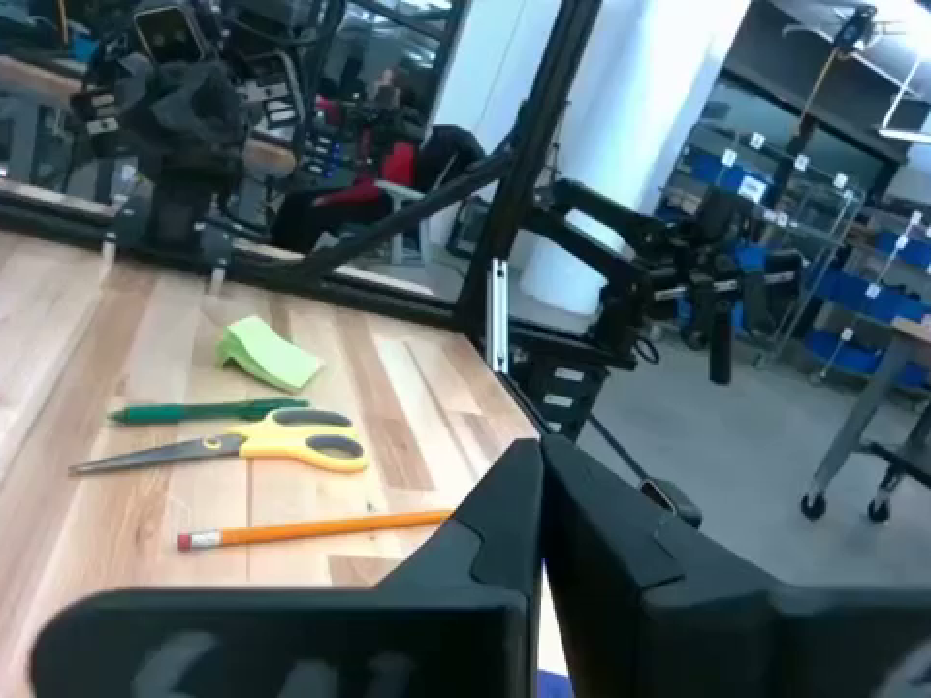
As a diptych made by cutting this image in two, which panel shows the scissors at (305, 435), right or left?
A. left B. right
A.
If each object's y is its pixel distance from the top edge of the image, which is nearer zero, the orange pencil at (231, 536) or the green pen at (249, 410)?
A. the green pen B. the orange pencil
A.
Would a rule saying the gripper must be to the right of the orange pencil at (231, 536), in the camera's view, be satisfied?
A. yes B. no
A.
